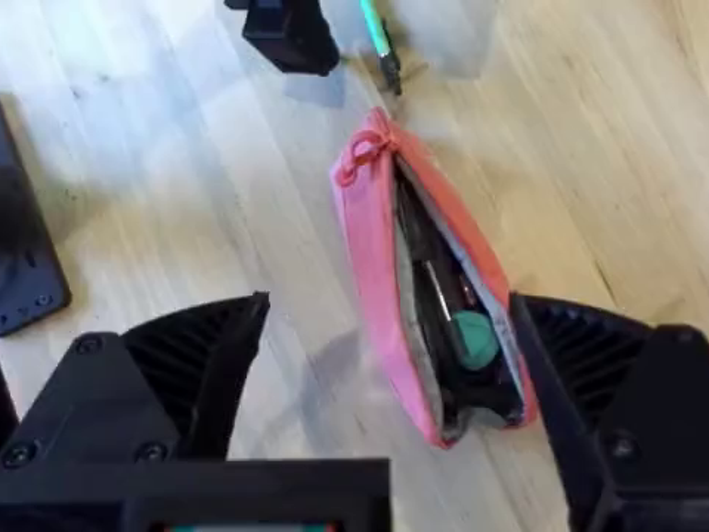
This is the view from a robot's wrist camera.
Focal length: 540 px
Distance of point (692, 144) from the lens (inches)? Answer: 15.7 inches
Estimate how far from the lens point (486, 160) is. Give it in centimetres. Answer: 41.5 centimetres
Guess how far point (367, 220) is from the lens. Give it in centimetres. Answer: 33.9 centimetres
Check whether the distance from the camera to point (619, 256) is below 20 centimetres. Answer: no
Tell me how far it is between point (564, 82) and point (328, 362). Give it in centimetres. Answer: 28.7 centimetres
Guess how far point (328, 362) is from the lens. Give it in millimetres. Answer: 410 millimetres
